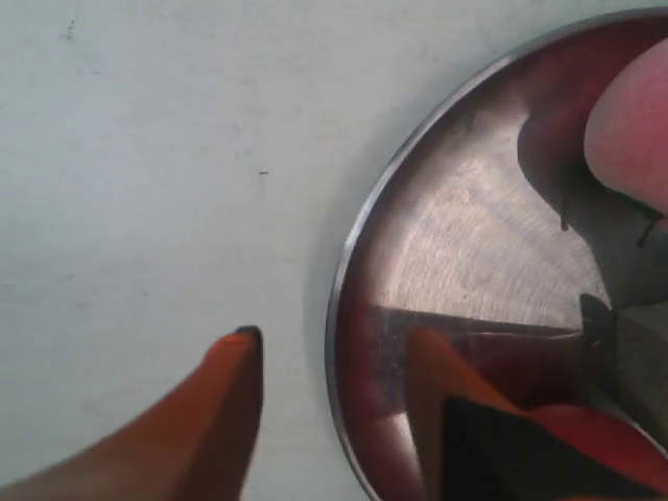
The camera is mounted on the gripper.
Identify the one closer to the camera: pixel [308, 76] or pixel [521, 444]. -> pixel [521, 444]
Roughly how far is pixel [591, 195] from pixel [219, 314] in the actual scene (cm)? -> 17.0 cm
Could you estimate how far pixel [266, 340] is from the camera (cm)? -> 22.5 cm
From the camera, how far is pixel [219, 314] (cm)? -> 22.1 cm
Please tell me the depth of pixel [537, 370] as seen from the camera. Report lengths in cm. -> 24.1 cm
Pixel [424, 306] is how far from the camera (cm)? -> 23.0 cm
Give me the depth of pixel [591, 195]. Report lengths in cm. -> 22.7 cm
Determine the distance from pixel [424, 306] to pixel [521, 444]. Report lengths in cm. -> 15.8 cm
